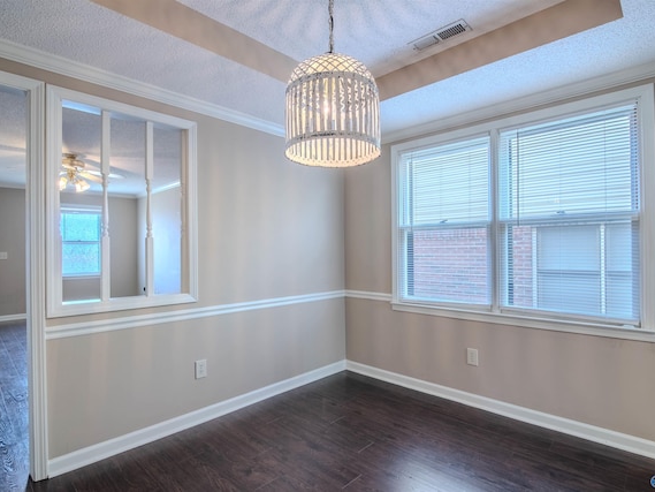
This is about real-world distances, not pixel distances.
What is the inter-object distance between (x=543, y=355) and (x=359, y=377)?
5.60ft

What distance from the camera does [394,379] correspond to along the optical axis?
11.2 ft

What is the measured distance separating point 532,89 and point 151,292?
10.1ft

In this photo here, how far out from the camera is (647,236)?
7.19 feet

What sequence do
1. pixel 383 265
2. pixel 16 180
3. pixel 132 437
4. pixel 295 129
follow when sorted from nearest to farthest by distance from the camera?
pixel 295 129
pixel 132 437
pixel 383 265
pixel 16 180

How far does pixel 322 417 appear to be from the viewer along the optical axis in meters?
2.73

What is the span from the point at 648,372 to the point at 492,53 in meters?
2.21

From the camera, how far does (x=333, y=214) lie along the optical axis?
12.5 feet

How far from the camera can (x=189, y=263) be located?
8.81 feet

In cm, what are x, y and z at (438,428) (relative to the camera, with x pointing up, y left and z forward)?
(-133, -81, 257)

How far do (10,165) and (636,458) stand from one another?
7.35 meters

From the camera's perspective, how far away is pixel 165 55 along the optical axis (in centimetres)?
208

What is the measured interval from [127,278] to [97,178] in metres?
3.83

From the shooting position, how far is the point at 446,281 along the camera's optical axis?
3.16 meters

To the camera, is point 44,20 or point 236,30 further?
point 236,30

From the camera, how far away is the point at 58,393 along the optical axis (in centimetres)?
208

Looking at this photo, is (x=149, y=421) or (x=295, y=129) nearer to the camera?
(x=295, y=129)

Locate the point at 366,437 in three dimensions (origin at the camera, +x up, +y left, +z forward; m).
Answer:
(-1.33, -0.27, 2.45)

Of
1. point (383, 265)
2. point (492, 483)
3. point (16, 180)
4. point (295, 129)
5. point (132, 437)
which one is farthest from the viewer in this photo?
point (16, 180)

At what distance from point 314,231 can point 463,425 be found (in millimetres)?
2126

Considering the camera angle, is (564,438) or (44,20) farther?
(564,438)

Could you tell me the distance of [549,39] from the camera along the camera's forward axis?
1.96m

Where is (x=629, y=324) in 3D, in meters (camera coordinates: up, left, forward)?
(-0.51, -1.95, 2.27)
